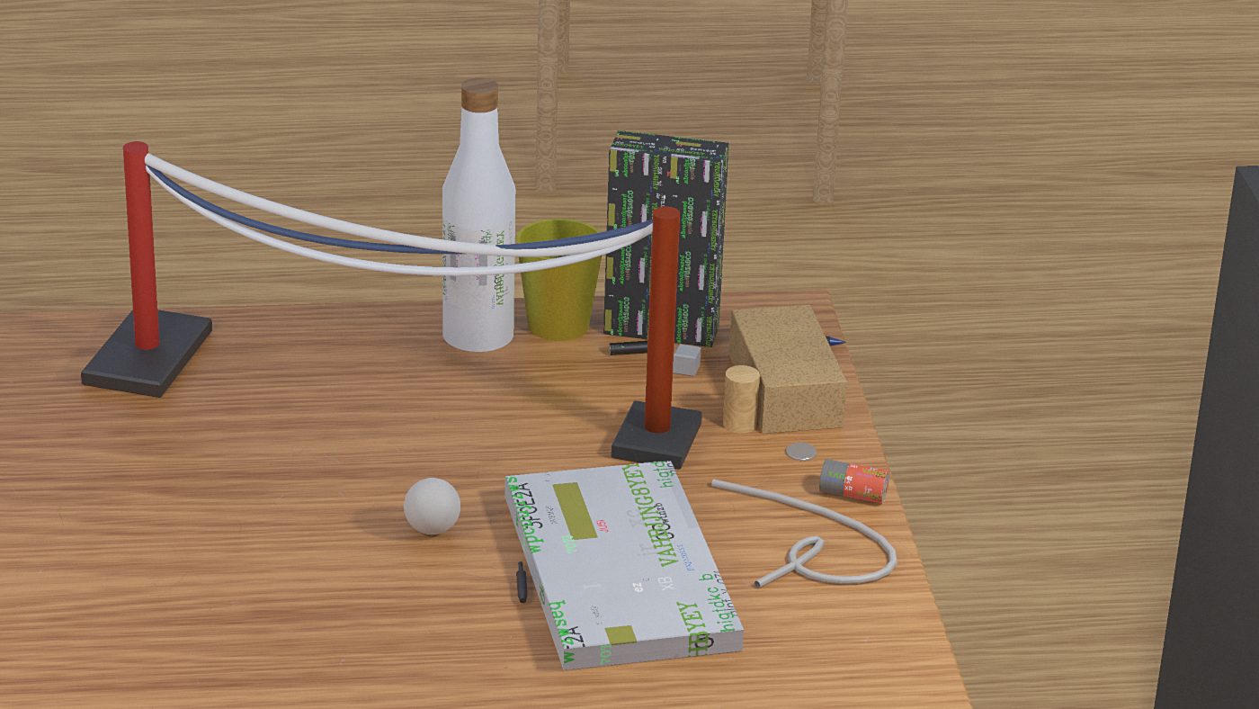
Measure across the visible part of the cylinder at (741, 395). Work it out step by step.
Physical size: about 5.5 cm
Edges: (739, 433), (743, 365)
Size in the image = sqrt((743 - 739)^2 + (433 - 365)^2) = 68 px
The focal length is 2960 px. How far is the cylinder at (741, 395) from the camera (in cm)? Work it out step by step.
Distance from the camera = focal length * physical size / size in the image = 2960 * 5.5 / 68 = 239.4 cm
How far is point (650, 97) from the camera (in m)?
4.31
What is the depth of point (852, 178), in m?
4.11
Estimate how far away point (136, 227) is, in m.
2.38
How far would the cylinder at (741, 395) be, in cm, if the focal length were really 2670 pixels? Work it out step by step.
Distance from the camera = focal length * physical size / size in the image = 2670 * 5.5 / 68 = 216.0 cm
